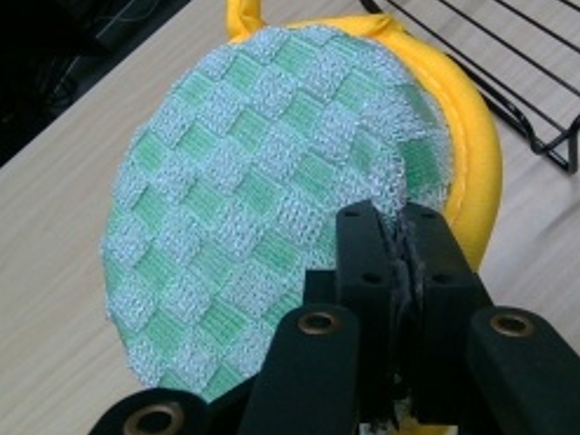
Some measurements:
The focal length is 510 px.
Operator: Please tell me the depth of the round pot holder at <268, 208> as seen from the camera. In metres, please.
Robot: 0.126 meters.
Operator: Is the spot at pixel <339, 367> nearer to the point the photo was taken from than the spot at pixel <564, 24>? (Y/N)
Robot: Y.
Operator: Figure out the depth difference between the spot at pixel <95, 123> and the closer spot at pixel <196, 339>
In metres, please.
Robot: 0.321 meters.
